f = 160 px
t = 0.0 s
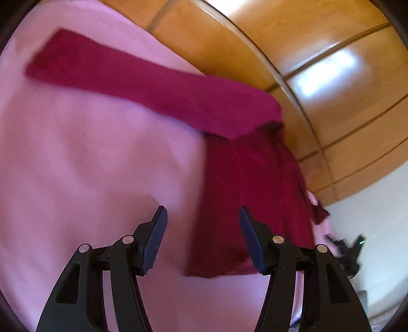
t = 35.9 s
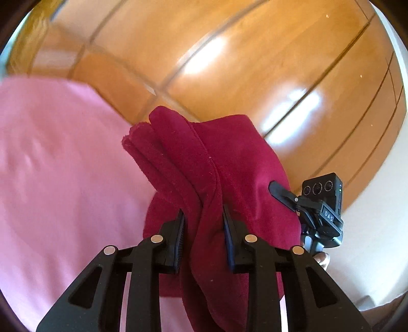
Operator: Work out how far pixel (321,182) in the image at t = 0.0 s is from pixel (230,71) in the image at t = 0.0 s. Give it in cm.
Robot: 86.4 centimetres
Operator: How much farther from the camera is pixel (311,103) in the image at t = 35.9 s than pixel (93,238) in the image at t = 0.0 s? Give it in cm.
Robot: 40.1 centimetres
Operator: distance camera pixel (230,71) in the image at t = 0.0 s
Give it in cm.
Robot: 41.7 centimetres
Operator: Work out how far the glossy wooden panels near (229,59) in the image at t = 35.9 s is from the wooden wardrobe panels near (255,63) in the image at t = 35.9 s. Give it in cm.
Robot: 8.7 centimetres
